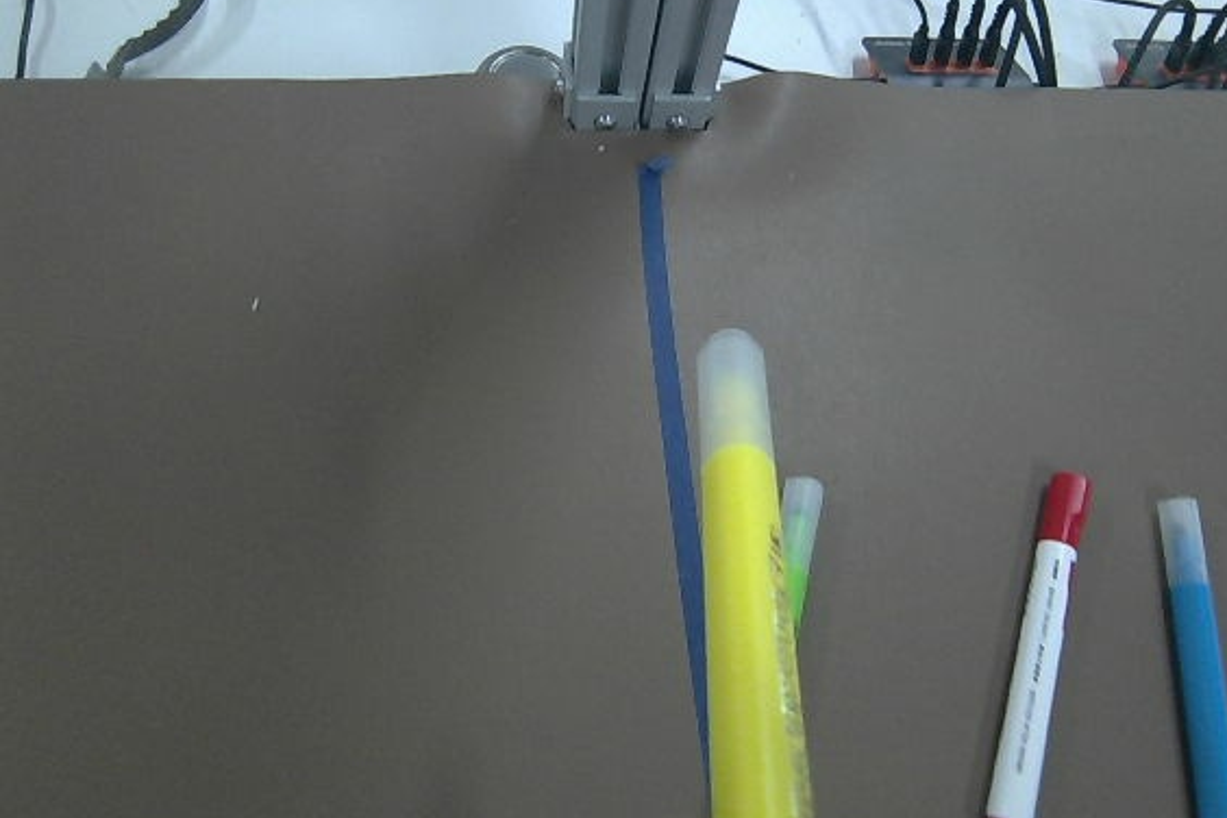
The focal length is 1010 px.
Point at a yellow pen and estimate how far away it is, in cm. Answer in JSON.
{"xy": [762, 788], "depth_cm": 15.8}
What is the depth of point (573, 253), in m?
0.432
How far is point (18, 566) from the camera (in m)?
0.345
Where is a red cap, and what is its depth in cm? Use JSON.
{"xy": [1071, 490], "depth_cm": 41.0}
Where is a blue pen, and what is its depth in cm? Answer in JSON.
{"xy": [1221, 806], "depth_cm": 36.6}
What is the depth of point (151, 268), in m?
0.399
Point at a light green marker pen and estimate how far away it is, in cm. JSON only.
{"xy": [799, 490], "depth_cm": 39.7}
